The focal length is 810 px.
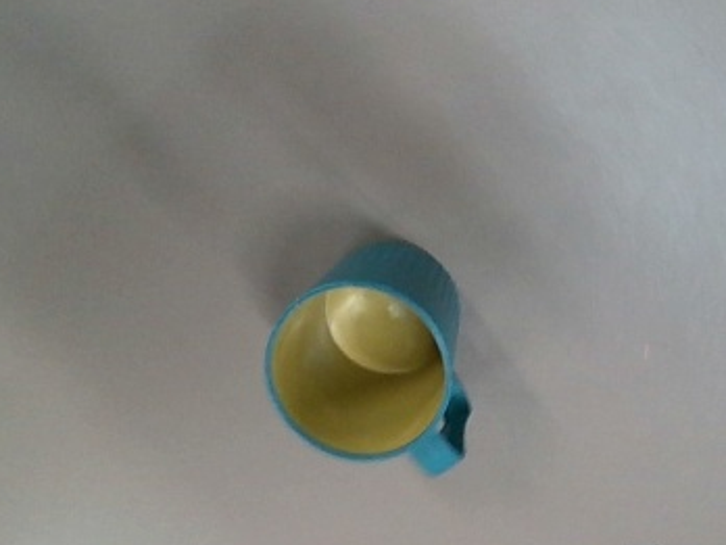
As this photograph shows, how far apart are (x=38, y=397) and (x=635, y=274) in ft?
1.143

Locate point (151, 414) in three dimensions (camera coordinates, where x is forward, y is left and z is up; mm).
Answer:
(480, 121, -82)

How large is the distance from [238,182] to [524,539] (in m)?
0.255

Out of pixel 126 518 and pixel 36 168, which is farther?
pixel 126 518

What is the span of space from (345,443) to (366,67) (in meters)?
0.186

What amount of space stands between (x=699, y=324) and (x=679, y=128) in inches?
4.02

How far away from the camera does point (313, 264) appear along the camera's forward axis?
44.0 centimetres

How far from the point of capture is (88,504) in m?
0.503

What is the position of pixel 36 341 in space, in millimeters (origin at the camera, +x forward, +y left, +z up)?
(483, 187, -40)

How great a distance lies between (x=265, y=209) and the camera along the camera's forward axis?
43.8cm

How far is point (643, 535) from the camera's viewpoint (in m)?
0.438

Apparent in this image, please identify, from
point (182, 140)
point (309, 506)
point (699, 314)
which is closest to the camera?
point (699, 314)

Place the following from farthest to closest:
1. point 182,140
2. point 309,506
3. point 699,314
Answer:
point 309,506, point 182,140, point 699,314

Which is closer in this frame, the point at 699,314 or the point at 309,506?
the point at 699,314

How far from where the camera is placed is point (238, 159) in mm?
434

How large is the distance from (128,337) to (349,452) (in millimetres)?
174

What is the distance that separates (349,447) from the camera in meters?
0.361

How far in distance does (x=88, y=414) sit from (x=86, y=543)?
8.6 cm

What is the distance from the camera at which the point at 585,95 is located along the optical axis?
1.281 feet

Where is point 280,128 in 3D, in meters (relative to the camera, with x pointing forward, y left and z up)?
(0.426, 0.042, 0.075)

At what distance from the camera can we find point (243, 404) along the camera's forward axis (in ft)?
1.534

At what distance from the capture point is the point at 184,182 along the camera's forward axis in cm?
44.3

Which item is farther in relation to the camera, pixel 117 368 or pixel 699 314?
pixel 117 368
